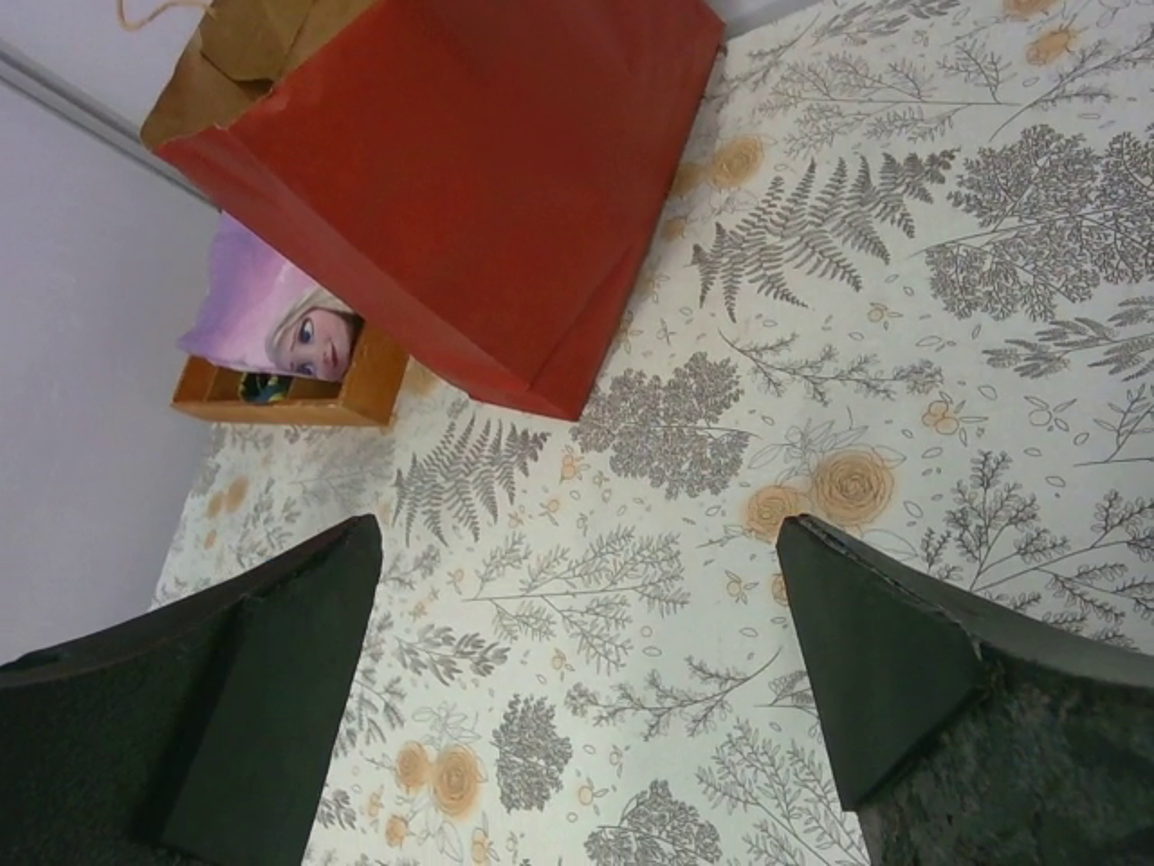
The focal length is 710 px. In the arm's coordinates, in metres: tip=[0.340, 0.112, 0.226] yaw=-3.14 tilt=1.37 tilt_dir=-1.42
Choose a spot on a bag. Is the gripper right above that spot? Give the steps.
Bag: at (458, 163)
Spot straight below the gripper: (884, 660)
Offset right in the picture ≈ -0.111 m
Offset up in the picture ≈ 0.221 m
Picture right, in the arm's axes = (cos(yaw), sin(yaw)) = (cos(-3.14), sin(-3.14)) = (-1.000, -0.002)
Picture up, in the arm's axes = (-sin(yaw), cos(yaw)) = (0.002, -1.000)
Move = offset right · picture right + offset up · picture up = -0.111 · (-1.000, -0.002) + 0.221 · (0.002, -1.000) = (0.111, -0.221) m
New position = tip + move = (0.340, 0.112) + (0.111, -0.221) = (0.451, -0.109) m
Length of the move = √(0.111² + (-0.221)²) = 0.247 m
Lined up (within 0.02 m)? 0.247 ≥ 0.02, so no
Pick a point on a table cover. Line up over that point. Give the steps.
Table cover: at (888, 334)
Spot straight below the gripper: (884, 660)
Offset right in the picture ≈ 0.031 m
Offset up in the picture ≈ 0.157 m
Picture right, in the arm's axes = (cos(yaw), sin(yaw)) = (cos(-3.14), sin(-3.14)) = (-1.000, -0.002)
Picture up, in the arm's axes = (-sin(yaw), cos(yaw)) = (0.002, -1.000)
Move = offset right · picture right + offset up · picture up = 0.031 · (-1.000, -0.002) + 0.157 · (0.002, -1.000) = (-0.031, -0.157) m
New position = tip + move = (0.340, 0.112) + (-0.031, -0.157) = (0.309, -0.045) m
Length of the move = √((-0.031)² + (-0.157)²) = 0.160 m
Lined up to begin with (within 0.02 m)? 0.160 ≥ 0.02, so no
